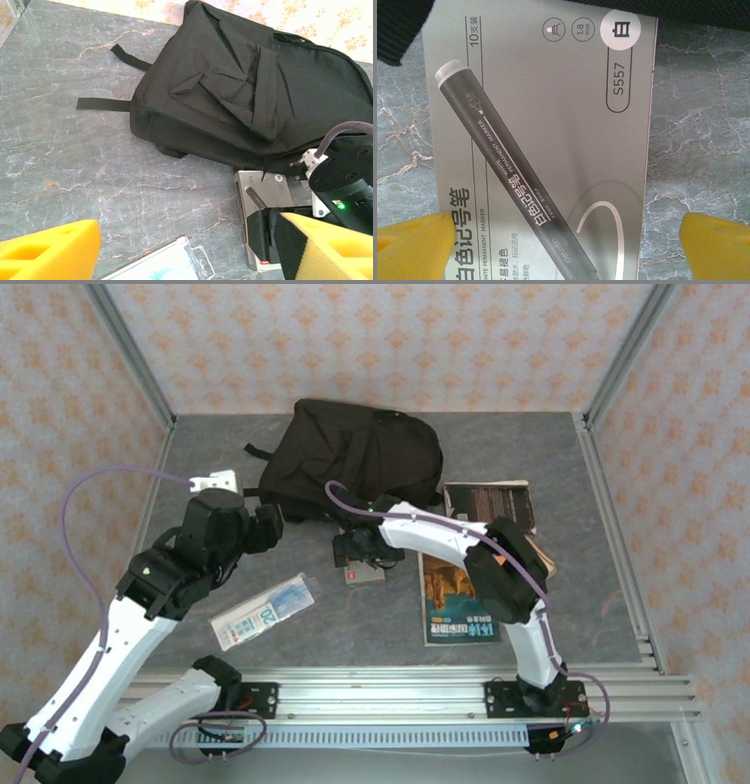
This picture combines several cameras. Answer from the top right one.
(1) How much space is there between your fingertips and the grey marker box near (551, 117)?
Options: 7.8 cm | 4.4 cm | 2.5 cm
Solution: 4.4 cm
